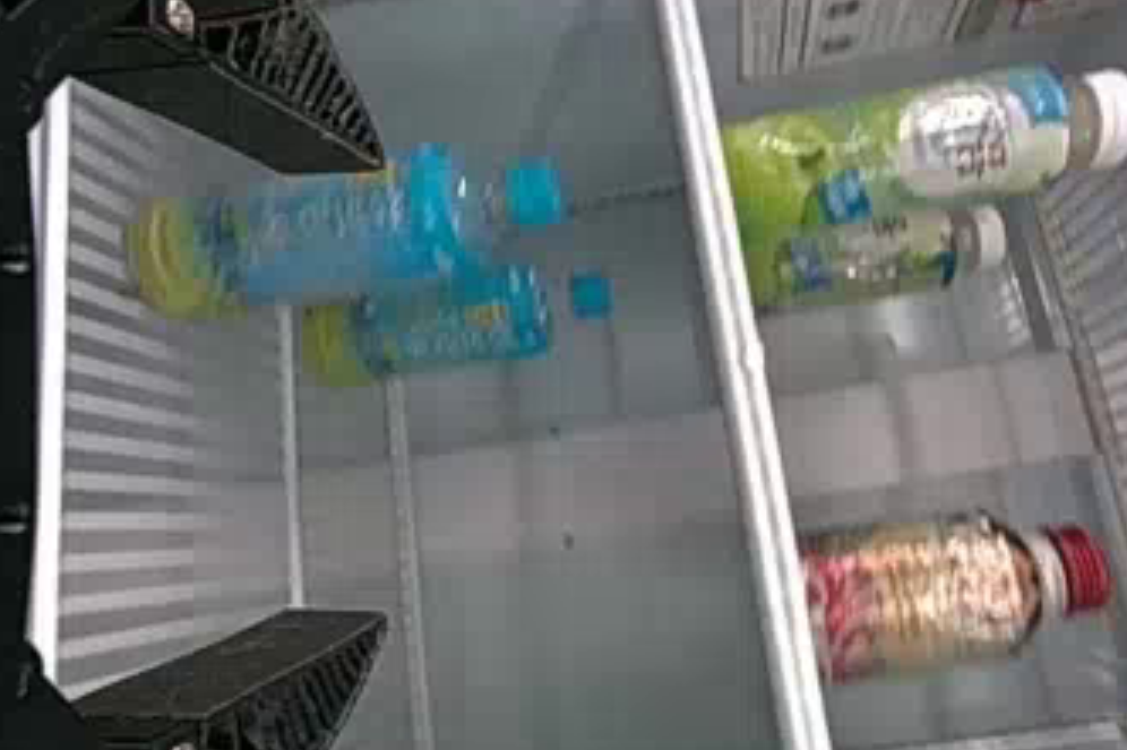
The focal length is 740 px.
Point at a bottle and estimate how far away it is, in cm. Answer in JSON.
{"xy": [303, 242], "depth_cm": 34.3}
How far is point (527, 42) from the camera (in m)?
0.43
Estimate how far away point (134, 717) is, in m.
0.11
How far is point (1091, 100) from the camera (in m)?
0.30
